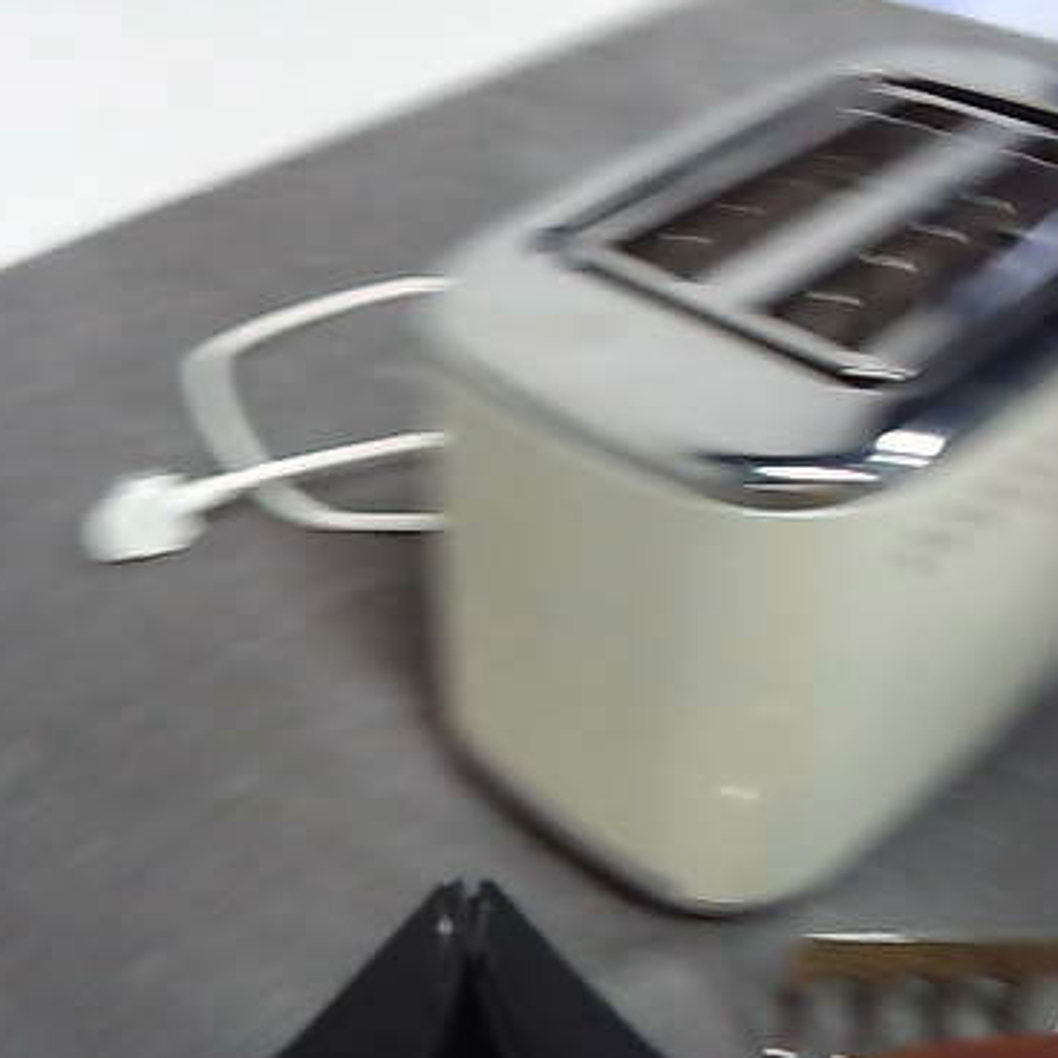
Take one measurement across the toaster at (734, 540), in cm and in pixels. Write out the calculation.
Actual span ≈ 28.6 cm
Opposite edges: (597, 856), (945, 55)
Span in the image = √((945 − 597)² + (856 − 55)²) = 873 px
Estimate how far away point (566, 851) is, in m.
0.435
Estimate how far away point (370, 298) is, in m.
0.702
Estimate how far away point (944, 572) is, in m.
0.328
